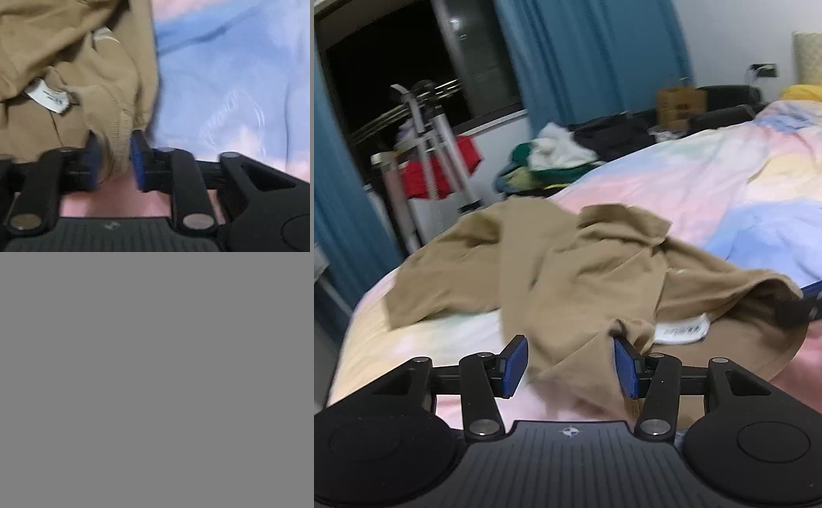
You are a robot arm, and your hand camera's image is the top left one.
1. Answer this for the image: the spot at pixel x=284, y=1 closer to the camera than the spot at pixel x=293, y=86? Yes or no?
No.
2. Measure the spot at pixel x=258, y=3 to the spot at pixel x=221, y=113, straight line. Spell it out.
Sixteen centimetres.
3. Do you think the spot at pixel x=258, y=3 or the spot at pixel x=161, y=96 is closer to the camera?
The spot at pixel x=161, y=96.
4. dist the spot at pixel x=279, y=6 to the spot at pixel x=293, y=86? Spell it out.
Twelve centimetres.
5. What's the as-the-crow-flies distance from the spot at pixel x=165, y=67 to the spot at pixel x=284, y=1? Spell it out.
Eighteen centimetres.
